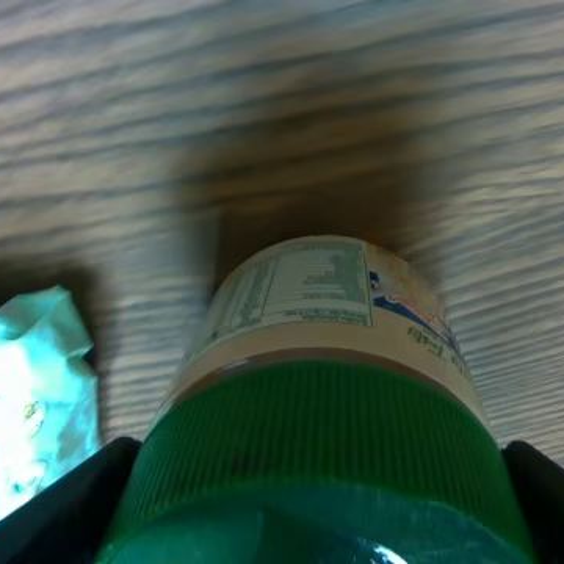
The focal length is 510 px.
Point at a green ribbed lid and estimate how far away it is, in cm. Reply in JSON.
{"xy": [320, 459], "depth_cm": 6.4}
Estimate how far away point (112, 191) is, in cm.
12.9
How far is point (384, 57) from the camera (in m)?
0.118
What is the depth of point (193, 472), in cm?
6.5
